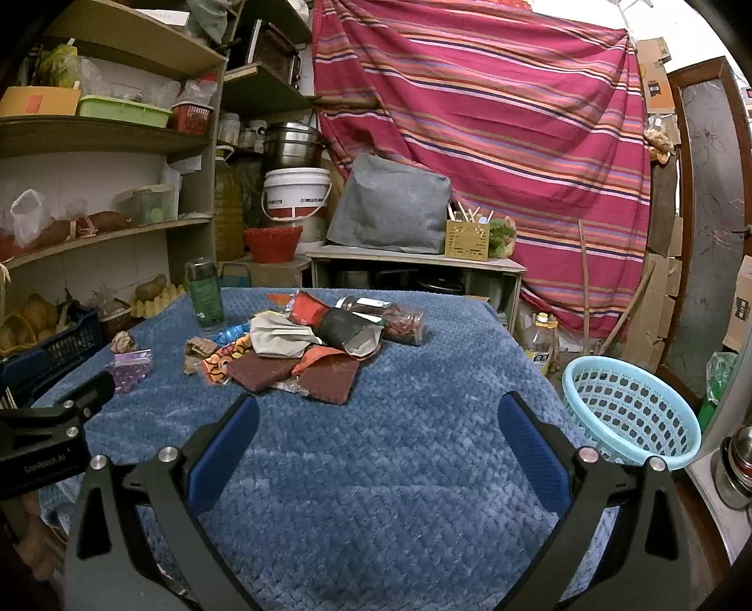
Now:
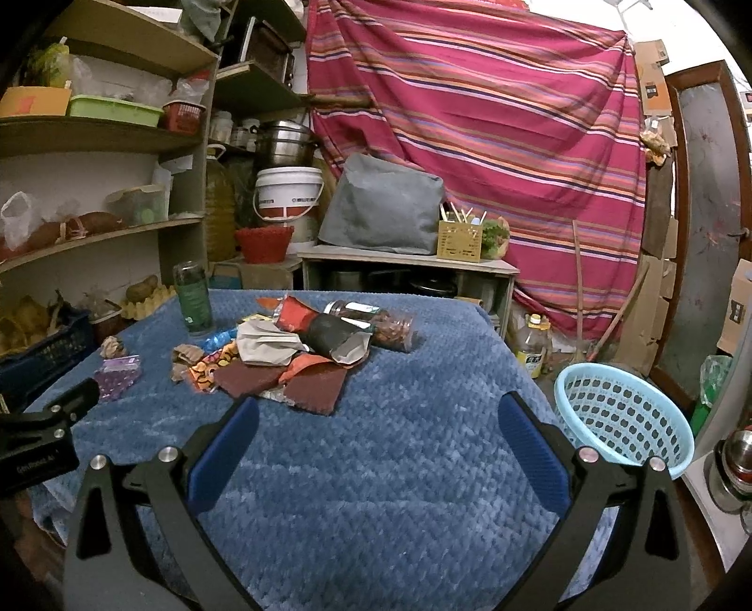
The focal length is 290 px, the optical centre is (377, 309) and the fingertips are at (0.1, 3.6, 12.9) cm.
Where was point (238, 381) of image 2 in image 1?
[252, 373]
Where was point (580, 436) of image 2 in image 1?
[590, 426]
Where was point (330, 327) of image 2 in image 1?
[342, 321]
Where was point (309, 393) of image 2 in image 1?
[322, 383]
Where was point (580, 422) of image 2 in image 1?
[590, 412]
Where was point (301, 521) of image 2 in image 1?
[316, 506]
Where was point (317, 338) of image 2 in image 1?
[330, 331]
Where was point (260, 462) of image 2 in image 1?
[274, 450]
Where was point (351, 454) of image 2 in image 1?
[365, 442]
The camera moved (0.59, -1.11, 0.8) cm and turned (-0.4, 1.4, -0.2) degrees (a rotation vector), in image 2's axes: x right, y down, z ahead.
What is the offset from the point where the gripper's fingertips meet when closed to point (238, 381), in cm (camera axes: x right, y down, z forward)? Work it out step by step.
Match in image 1: (252, 373)
Lens distortion: too large to triangulate
Depth by eye ~ 29.8 cm
Right of the camera ~ -15.9 cm
Down from the camera ~ 8.3 cm
From the fingertips = (right, down, depth) - fingertips = (-15.9, 8.3, 29.8) - (0.1, 3.6, 12.9) = (-16.0, 4.7, 16.9) cm
Between the fingers? no
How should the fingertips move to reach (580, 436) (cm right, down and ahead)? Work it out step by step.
Match in image 1: (590, 426)
Lens distortion: too large to triangulate
Depth by eye ~ 21.9 cm
Right of the camera ~ 20.6 cm
Down from the camera ~ 13.0 cm
From the fingertips = (right, down, depth) - fingertips = (20.6, 13.0, 21.9) - (0.1, 3.6, 12.9) = (20.5, 9.4, 9.0) cm
Between the fingers? no
